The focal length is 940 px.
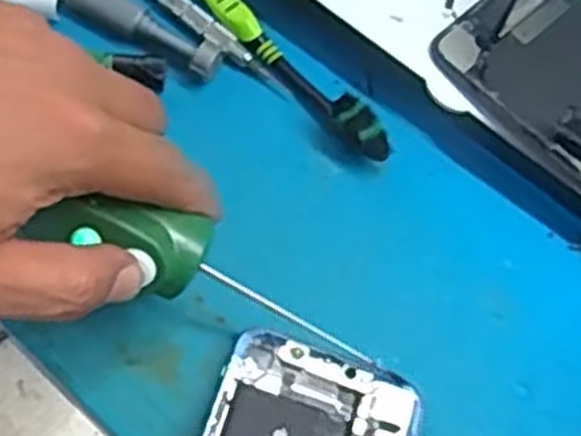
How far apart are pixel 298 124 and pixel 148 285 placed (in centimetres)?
11.5

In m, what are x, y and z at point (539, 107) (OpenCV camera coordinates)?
(0.102, -0.046, 0.395)

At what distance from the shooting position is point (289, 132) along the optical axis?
1.303ft

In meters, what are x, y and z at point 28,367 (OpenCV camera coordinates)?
(-0.100, 0.057, 0.354)

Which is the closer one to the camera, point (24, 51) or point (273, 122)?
point (24, 51)

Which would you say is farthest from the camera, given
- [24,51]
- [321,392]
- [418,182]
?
[418,182]

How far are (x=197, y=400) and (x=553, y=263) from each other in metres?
0.154

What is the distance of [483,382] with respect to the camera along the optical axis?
0.371m

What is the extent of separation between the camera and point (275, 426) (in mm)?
346

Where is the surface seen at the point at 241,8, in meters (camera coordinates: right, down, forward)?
(-0.021, -0.091, 0.401)

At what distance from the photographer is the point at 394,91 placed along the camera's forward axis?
411 mm

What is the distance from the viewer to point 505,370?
37.2cm

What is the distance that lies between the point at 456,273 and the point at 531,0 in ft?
0.409

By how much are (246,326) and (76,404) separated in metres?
0.071

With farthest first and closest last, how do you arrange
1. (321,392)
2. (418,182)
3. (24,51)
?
(418,182)
(321,392)
(24,51)

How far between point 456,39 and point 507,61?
2.4 cm

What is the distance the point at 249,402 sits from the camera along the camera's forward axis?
1.139 ft

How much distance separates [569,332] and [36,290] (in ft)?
0.706

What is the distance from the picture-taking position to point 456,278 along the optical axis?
383mm

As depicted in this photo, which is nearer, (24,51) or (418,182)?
(24,51)

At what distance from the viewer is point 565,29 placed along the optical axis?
16.11 inches

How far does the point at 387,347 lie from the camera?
1.240ft

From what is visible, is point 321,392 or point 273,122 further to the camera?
point 273,122
